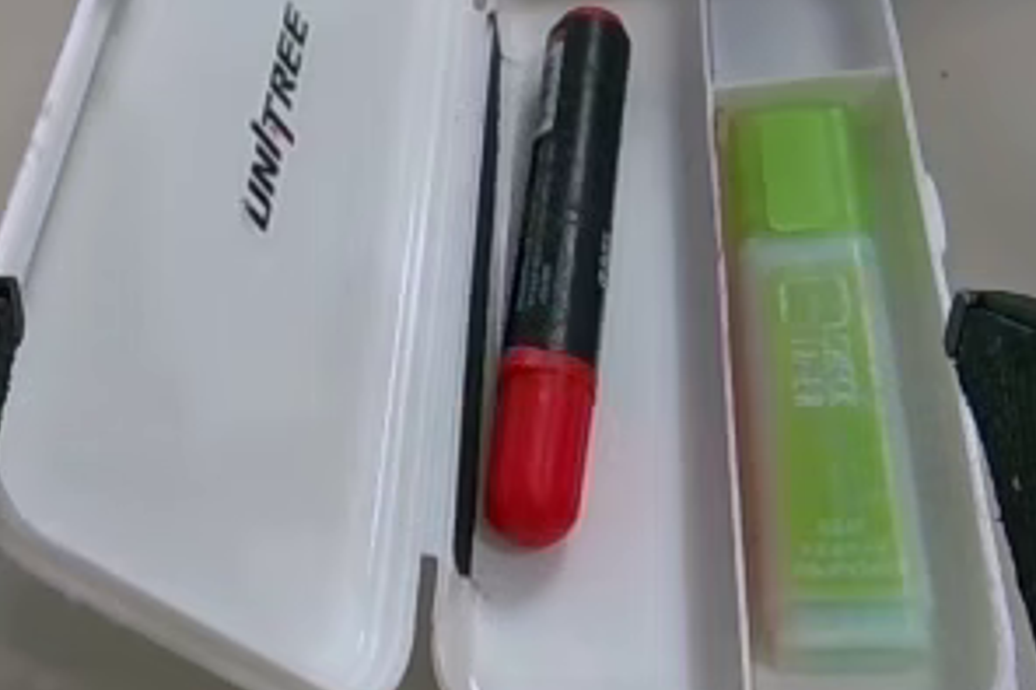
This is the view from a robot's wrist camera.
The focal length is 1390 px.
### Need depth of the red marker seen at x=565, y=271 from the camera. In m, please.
The depth is 0.255 meters.

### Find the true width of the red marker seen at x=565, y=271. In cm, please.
Roughly 1.6 centimeters.

